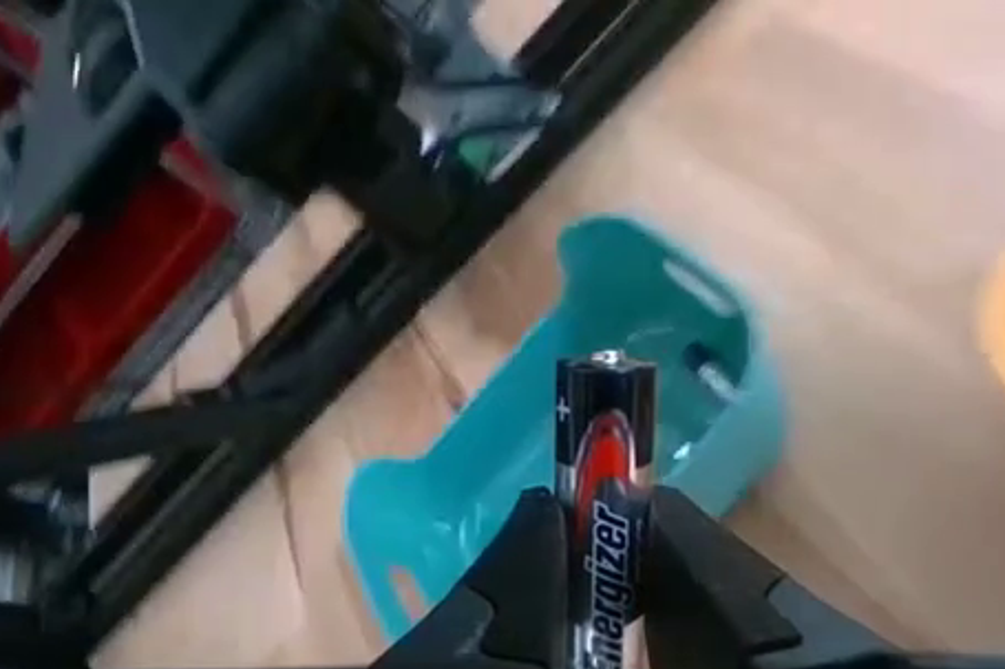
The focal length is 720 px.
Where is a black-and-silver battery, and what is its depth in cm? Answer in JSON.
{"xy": [606, 389], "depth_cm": 9.0}
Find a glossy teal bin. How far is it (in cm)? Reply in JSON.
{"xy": [646, 305], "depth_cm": 28.7}
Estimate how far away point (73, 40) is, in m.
0.794
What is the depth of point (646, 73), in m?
0.354
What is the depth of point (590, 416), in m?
0.091
